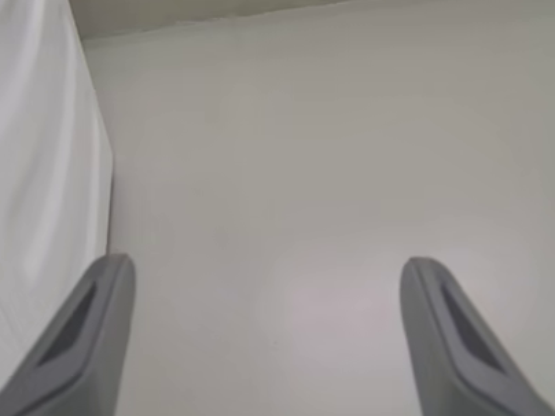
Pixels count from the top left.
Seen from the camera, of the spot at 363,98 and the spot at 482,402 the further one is the spot at 363,98.
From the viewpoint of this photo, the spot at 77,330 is 9.2 cm away.
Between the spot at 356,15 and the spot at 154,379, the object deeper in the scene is the spot at 356,15.
